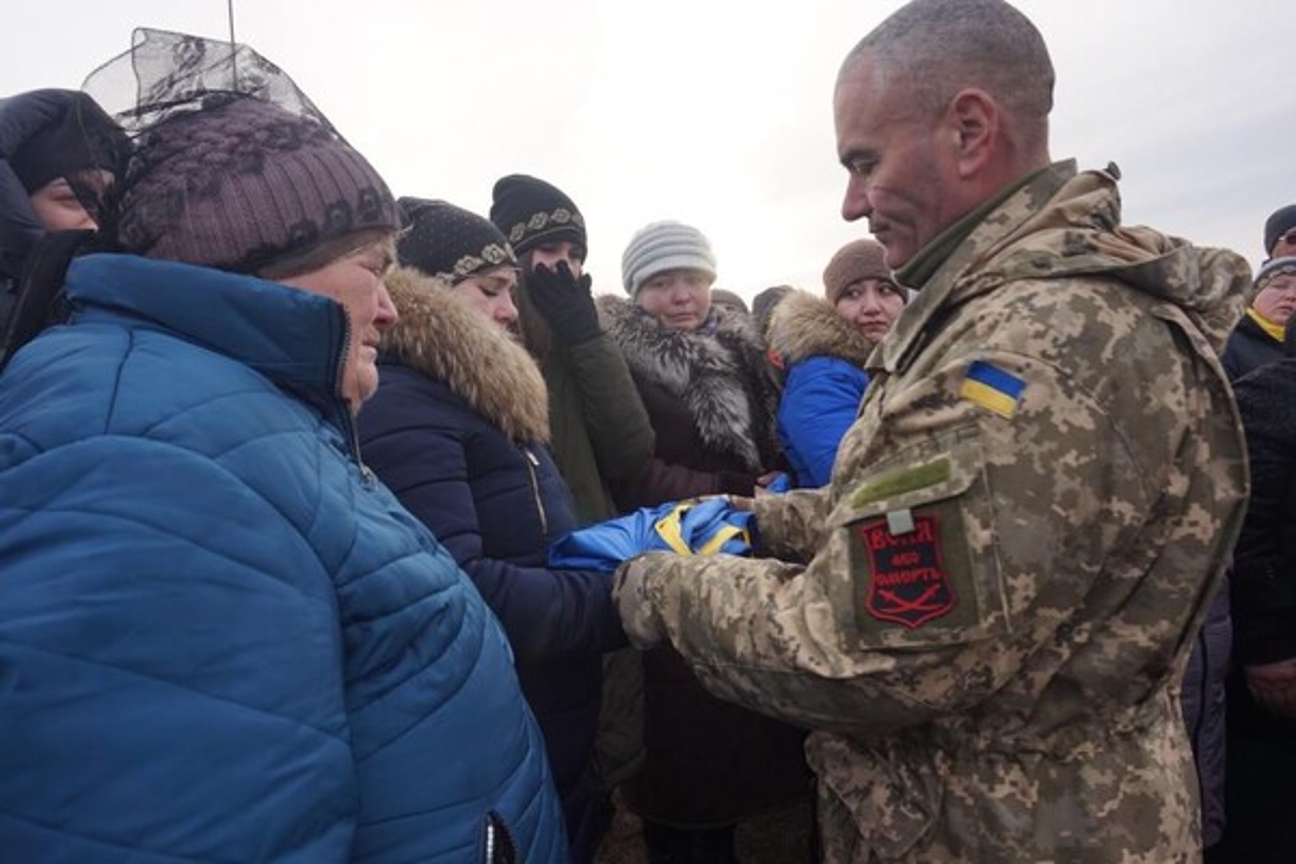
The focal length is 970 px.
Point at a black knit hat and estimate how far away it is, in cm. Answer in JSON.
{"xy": [72, 143], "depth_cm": 143.2}
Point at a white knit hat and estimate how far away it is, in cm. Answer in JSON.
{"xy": [664, 253], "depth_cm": 220.0}
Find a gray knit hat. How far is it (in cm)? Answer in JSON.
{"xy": [247, 186], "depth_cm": 92.1}
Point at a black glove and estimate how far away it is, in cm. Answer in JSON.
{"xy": [564, 303], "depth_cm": 191.0}
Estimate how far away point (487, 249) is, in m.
1.690
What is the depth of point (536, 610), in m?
1.238
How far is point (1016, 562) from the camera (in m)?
0.938
